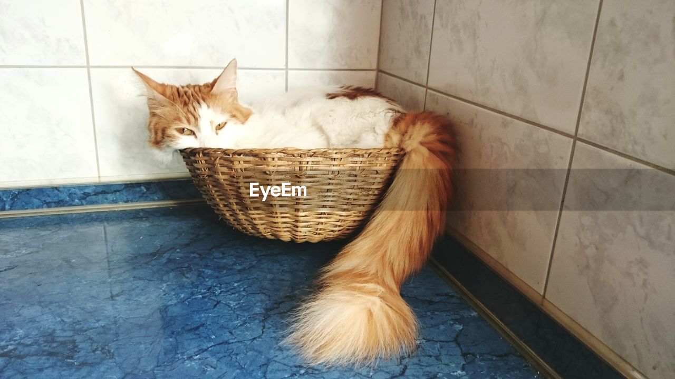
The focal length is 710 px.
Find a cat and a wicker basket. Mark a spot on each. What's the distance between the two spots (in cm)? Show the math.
Cat: pixel (391, 229), depth ≈ 94.0 cm
Wicker basket: pixel (308, 168), depth ≈ 95.8 cm
Offset across the image ≈ 13.6 cm
Depth offset = 95.8 − 94.0 = 1.8 cm
Straight-line distance = √(offset across the image² + depth offset²) = √(13.6² + 1.8²) = 13.7 cm
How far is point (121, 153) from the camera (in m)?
1.201
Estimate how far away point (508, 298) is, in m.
0.900
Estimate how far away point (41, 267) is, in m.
1.014
